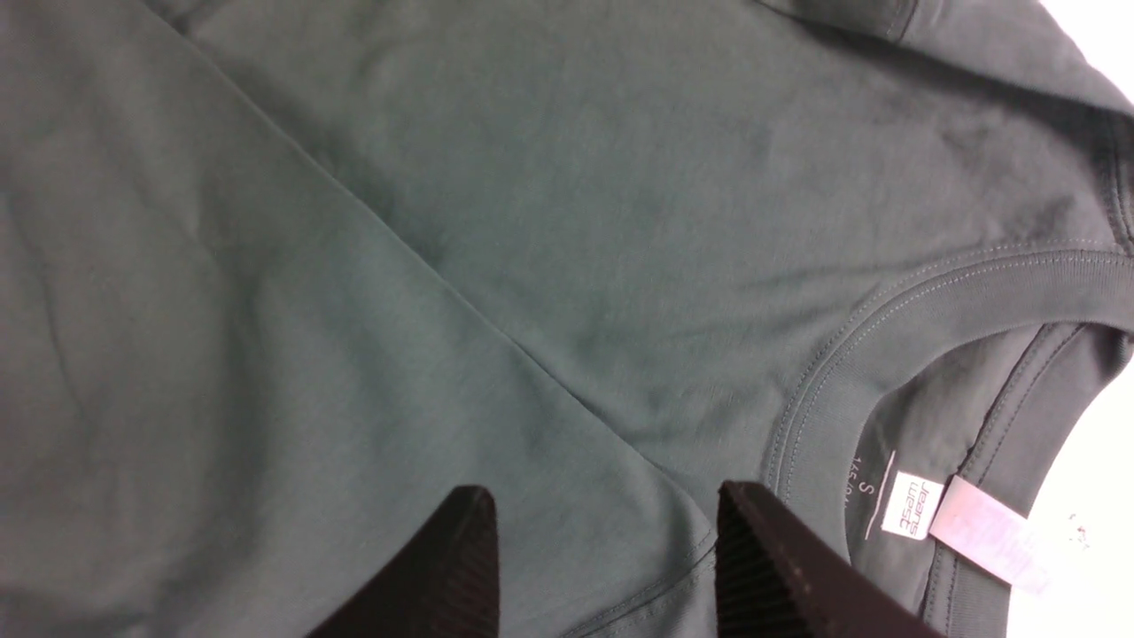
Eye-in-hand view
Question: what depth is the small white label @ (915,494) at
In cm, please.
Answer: 25.4 cm

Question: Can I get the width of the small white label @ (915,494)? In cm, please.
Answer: 1.5 cm

